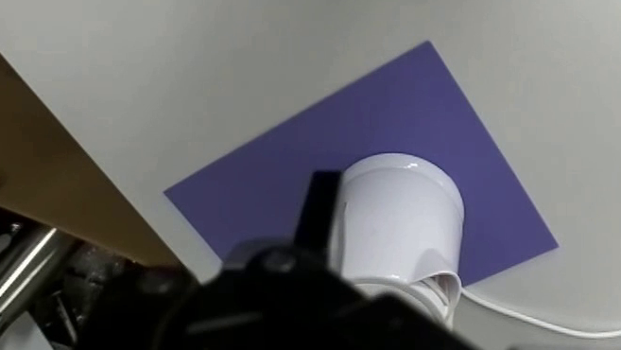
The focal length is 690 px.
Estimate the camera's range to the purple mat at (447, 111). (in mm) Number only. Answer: 638
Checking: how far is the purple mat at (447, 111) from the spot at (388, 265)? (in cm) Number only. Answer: 17.8
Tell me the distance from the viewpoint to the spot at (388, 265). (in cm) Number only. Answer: 53.5
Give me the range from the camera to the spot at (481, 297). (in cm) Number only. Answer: 74.0
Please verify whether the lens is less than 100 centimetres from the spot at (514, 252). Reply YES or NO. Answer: YES
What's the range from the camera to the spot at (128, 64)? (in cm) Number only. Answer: 68.5
